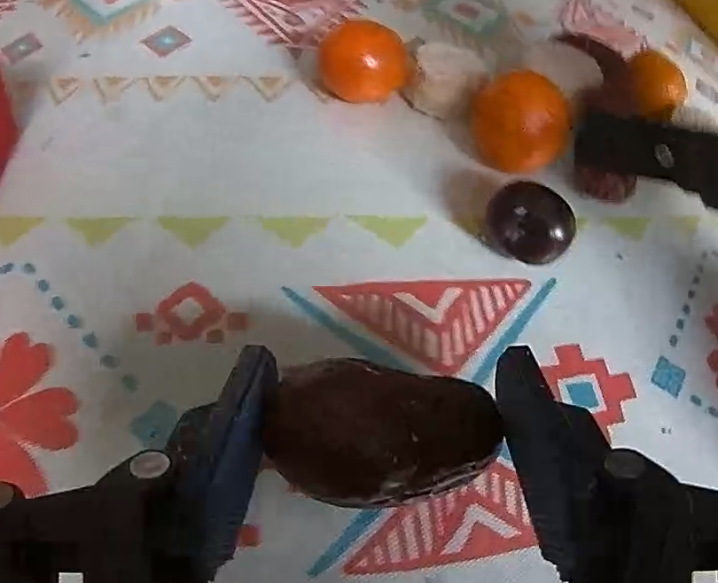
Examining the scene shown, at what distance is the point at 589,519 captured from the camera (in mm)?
71

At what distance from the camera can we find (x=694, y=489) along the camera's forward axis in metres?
0.071

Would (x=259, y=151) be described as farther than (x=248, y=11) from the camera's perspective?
No

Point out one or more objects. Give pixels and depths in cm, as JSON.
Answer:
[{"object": "dark brown oval fruit", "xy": [382, 440], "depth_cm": 9.9}, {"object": "dark purple plum", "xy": [528, 223], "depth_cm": 15.1}]

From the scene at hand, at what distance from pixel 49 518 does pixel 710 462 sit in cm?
16.8

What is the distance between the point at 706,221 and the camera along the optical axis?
19.3 cm

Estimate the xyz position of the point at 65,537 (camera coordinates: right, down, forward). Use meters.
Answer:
(-0.044, 0.038, 0.068)

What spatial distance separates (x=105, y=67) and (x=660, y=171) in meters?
0.206

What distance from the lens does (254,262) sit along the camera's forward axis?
0.153m

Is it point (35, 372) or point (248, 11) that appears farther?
point (248, 11)

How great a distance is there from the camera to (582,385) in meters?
0.146

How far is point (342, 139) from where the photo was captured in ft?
0.605

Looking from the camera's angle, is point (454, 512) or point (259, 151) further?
point (259, 151)

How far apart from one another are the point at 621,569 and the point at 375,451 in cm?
5.0

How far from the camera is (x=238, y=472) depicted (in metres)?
0.090

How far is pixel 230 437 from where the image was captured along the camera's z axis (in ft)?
0.289

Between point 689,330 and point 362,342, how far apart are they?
0.112 metres

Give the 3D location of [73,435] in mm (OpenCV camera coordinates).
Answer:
(-70, 37, 118)
